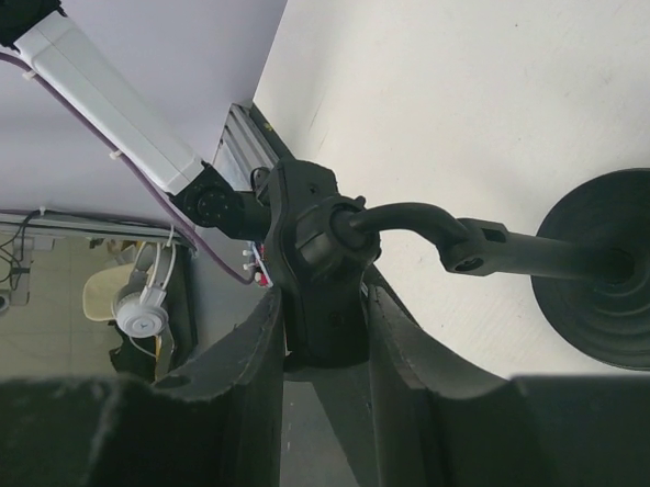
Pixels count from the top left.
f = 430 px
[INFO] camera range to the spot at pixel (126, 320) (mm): 865
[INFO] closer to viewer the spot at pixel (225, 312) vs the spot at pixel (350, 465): spot at pixel (350, 465)
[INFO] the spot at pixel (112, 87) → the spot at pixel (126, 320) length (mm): 573
